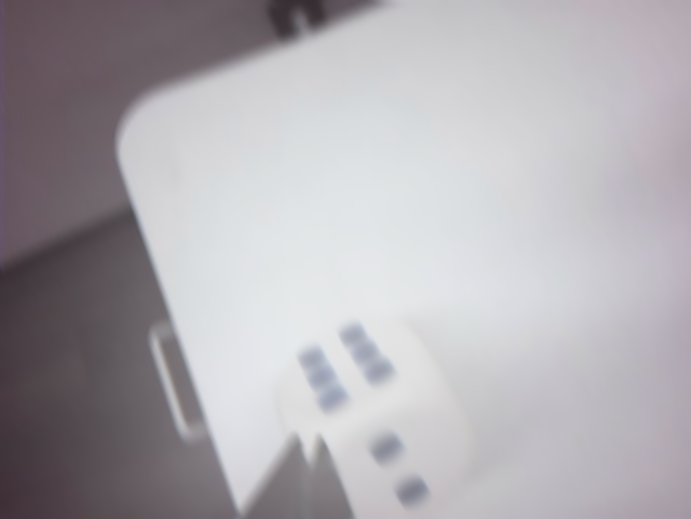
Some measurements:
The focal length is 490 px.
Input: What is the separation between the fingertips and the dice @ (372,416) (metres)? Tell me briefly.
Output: approx 0.118 metres
